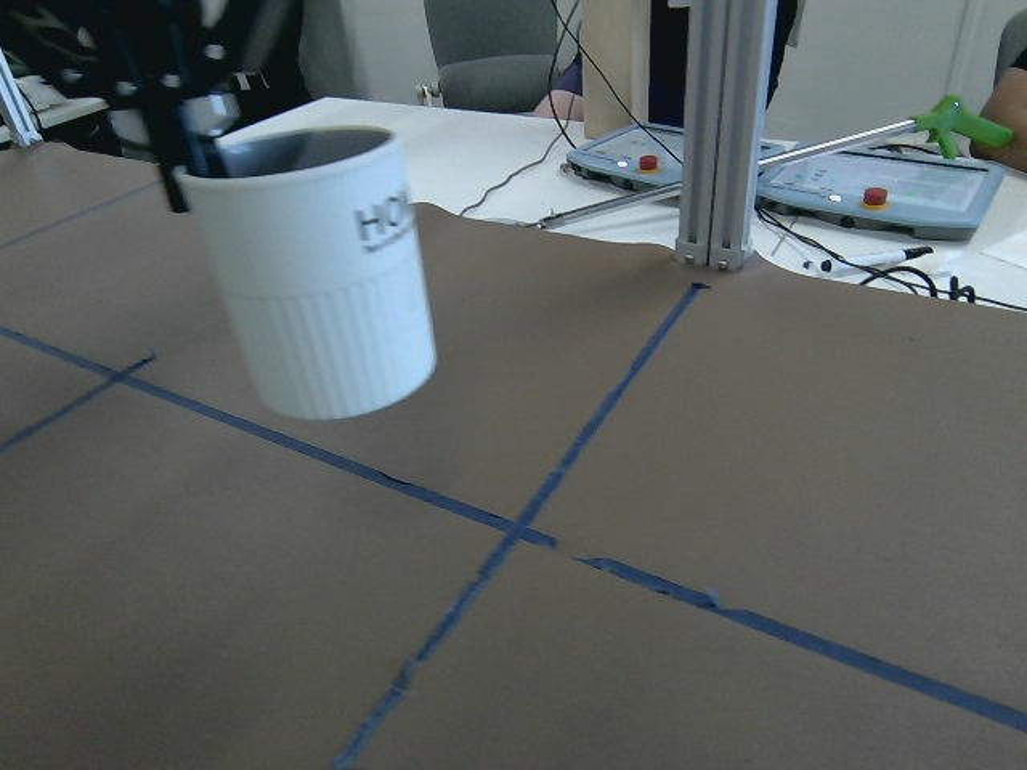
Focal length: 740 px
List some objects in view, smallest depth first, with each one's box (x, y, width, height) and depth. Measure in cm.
white marker: [820, 245, 114, 31]; 89.5 cm
green plastic clamp: [913, 95, 101, 64]; 106.5 cm

